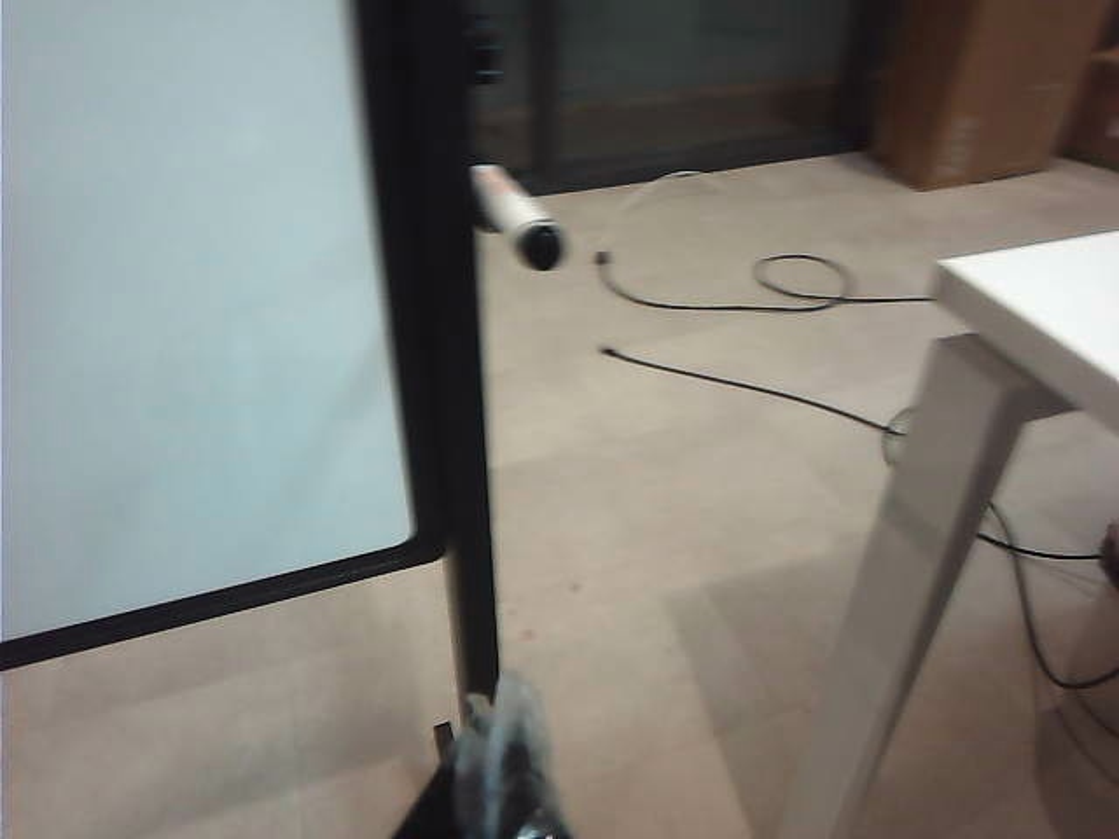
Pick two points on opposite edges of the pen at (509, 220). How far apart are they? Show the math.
Actual size: about 1.8 cm
Edge pixels: (497, 233), (532, 198)
Size in the image = sqrt((532 - 497)^2 + (233 - 198)^2) = 49 px
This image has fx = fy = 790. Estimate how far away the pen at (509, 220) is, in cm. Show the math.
Depth = focal length * actual size / size in the image = 790 * 1.8 / 49 = 29.0 cm
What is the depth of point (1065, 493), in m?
1.397
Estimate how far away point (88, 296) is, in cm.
27.3
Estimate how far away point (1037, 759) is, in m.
1.013
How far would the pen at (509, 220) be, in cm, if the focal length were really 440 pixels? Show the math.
Depth = focal length * actual size / size in the image = 440 * 1.8 / 49 = 16.2 cm
